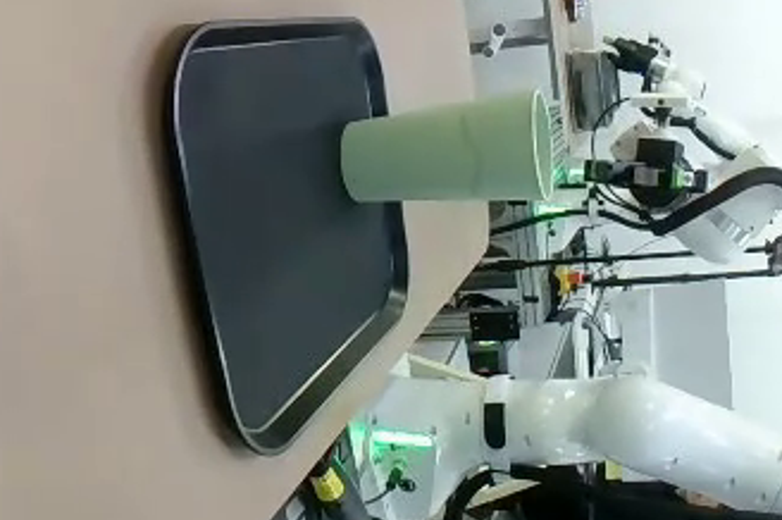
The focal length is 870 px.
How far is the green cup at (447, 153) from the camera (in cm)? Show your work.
Real size ~ 7.1 cm
Edges: (447, 105), (448, 198)
Apparent size = sqrt((448 - 447)**2 + (198 - 105)**2) = 93 px
Depth = focal length * real size / apparent size = 870 * 7.1 / 93 = 66.4 cm
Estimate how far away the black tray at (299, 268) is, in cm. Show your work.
Real size ~ 26.2 cm
Edges: (262, 21), (318, 406)
Apparent size = sqrt((318 - 262)**2 + (406 - 21)**2) = 389 px
Depth = focal length * real size / apparent size = 870 * 26.2 / 389 = 58.6 cm
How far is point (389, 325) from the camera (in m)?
0.729
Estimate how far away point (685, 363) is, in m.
2.575
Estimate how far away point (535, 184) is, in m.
0.632
